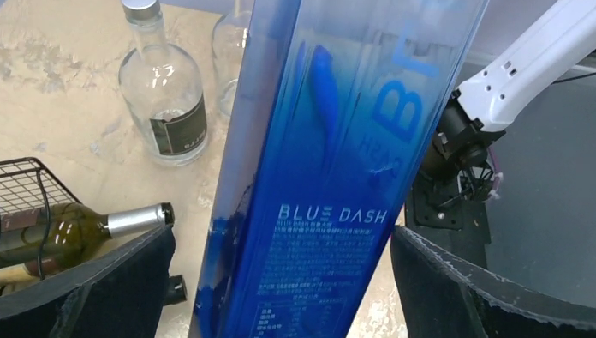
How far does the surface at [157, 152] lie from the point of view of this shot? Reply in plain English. Relative to the camera, the surface at [157, 152] sits at a depth of 19 inches.
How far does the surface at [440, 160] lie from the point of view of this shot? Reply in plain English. Relative to the camera, the surface at [440, 160] sits at a depth of 20 inches.
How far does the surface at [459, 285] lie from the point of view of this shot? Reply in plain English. Relative to the camera, the surface at [459, 285] sits at a depth of 3 inches.
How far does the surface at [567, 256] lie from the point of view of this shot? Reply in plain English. Relative to the camera, the surface at [567, 256] sits at a depth of 21 inches.
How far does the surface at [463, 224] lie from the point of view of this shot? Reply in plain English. Relative to the camera, the surface at [463, 224] sits at a depth of 21 inches.
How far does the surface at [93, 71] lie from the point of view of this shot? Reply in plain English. Relative to the camera, the surface at [93, 71] sits at a depth of 23 inches.
